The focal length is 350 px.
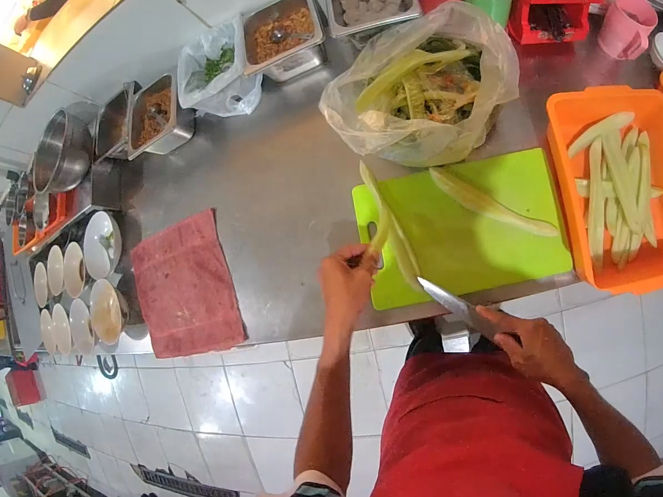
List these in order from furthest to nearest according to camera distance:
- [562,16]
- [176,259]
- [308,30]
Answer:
[176,259] → [308,30] → [562,16]

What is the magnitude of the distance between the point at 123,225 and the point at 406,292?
2.341 ft

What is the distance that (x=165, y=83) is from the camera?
677 millimetres

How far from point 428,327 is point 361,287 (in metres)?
0.95

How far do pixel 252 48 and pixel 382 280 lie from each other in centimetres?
51.9

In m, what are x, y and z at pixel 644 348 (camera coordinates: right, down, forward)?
(1.365, 0.462, 1.001)

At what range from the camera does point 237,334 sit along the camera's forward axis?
2.072ft

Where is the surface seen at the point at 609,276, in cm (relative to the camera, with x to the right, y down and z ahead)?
(43.1, 4.6, 40.8)

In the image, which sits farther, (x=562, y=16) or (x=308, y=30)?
(x=308, y=30)

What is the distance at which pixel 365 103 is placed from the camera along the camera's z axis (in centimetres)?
45.9

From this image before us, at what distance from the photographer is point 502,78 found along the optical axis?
1.064 ft

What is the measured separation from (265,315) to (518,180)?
48.8 centimetres

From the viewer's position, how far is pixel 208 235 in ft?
2.16

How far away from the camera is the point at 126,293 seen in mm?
831

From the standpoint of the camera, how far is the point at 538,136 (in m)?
0.47

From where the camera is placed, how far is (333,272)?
431 millimetres

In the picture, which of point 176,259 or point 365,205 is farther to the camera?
point 176,259

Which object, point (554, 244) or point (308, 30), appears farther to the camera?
point (308, 30)

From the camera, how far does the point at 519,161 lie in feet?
1.54

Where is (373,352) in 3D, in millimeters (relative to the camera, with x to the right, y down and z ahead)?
(166, 434, 1385)

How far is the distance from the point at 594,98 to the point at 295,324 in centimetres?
61.0

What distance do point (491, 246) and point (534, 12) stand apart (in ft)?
1.41

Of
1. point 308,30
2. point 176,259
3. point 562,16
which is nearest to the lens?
point 562,16
